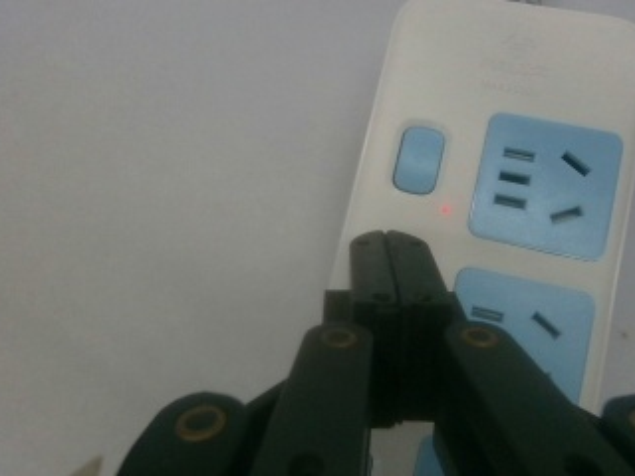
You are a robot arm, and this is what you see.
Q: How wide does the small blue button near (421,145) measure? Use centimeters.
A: 1.1 cm.
